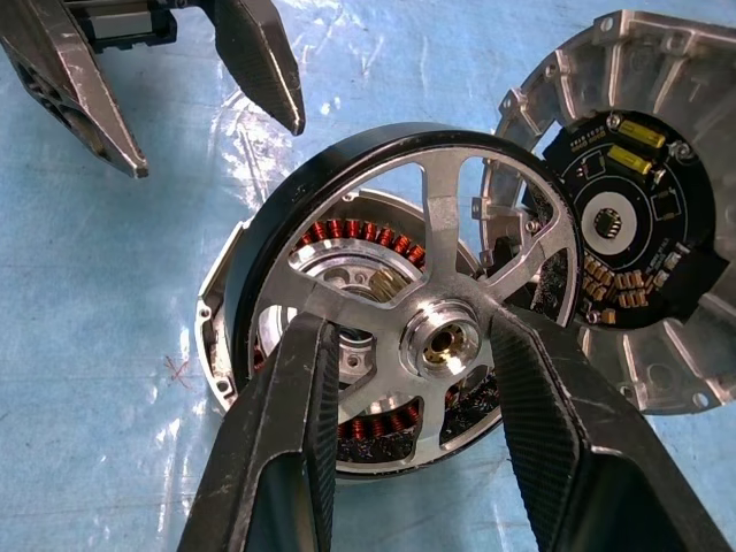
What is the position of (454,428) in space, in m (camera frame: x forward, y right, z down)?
(0.117, 0.025, 0.039)

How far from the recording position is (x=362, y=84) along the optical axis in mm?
242

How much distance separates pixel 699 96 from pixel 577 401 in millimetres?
70

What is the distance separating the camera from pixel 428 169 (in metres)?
0.082

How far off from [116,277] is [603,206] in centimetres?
15.9

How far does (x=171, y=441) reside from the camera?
0.143m

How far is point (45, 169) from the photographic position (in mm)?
178

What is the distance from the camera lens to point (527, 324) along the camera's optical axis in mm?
82

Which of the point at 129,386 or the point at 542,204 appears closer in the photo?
the point at 542,204

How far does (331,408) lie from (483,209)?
0.098 meters

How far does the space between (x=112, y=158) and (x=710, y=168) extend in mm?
134

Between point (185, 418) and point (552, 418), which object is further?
point (185, 418)

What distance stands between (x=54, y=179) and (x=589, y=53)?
0.189 meters

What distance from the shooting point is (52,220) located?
16.9cm

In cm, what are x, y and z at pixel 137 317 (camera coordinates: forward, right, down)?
(15.9, -7.8, 1.4)

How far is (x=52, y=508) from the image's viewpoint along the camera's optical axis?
12.8cm

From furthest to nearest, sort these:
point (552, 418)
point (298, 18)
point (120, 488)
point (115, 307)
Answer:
point (298, 18)
point (115, 307)
point (120, 488)
point (552, 418)

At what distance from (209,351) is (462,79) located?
21.8 cm

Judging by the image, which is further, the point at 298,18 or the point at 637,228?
the point at 298,18

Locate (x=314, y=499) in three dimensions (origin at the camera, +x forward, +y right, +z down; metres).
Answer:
(0.062, -0.006, 0.030)

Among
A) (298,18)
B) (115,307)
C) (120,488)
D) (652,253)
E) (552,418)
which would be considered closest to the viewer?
(552,418)

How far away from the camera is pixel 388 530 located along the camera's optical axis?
14.4cm

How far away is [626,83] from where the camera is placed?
0.334ft
